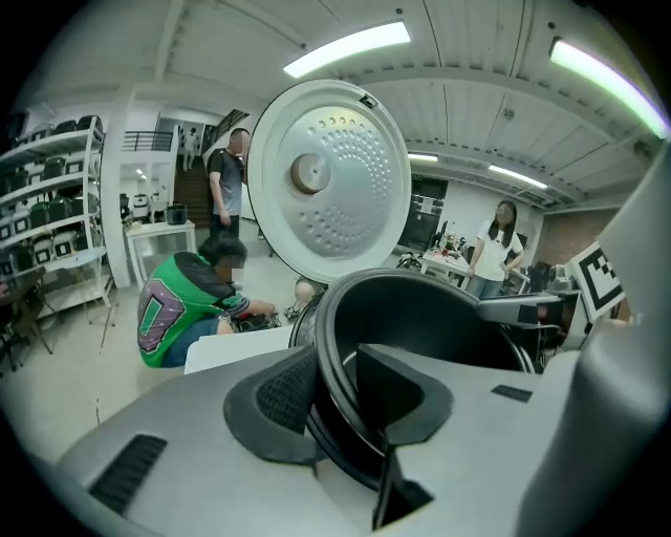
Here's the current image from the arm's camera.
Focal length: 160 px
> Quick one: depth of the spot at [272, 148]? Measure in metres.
Approx. 0.116 metres
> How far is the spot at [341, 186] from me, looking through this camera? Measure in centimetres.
Approx. 18.6 centimetres
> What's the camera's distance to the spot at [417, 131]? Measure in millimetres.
Approx. 2239 millimetres
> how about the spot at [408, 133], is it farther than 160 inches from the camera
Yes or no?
No
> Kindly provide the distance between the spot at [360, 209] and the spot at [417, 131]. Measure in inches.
Approx. 139.6 inches
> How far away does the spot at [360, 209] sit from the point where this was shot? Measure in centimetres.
Approx. 22.0 centimetres
